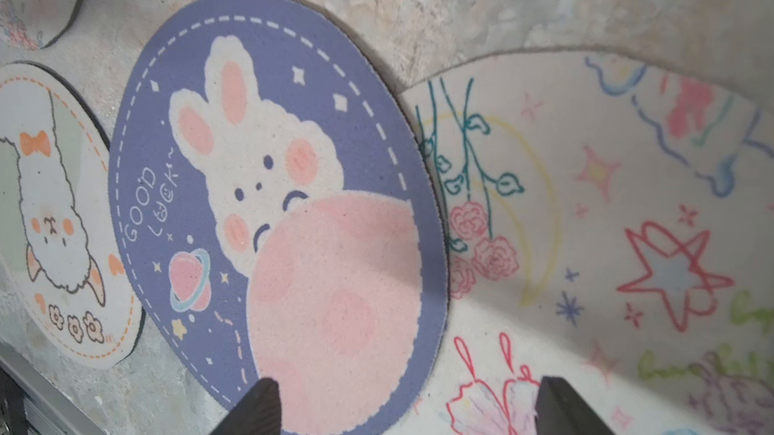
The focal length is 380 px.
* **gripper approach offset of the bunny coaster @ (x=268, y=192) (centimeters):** 7.1
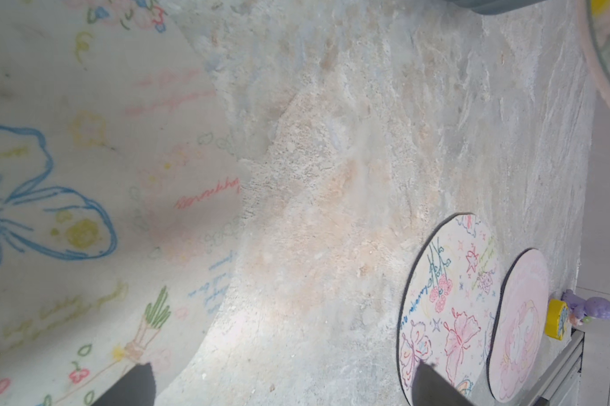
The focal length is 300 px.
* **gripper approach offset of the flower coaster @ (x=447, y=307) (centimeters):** 12.9
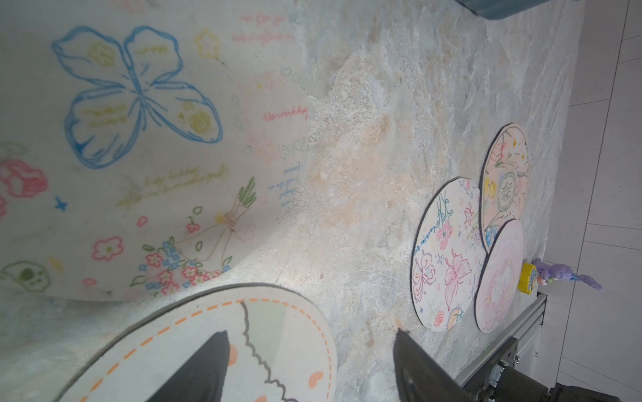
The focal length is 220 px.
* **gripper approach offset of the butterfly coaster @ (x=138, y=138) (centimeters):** 3.9
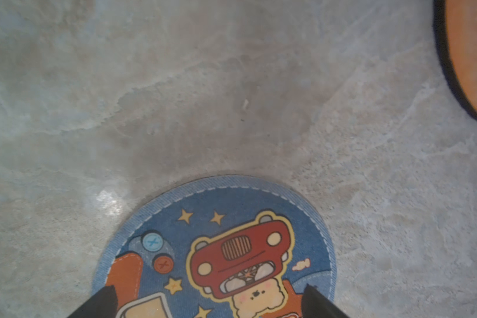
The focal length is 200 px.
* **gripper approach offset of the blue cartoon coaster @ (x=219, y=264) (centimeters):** 3.5
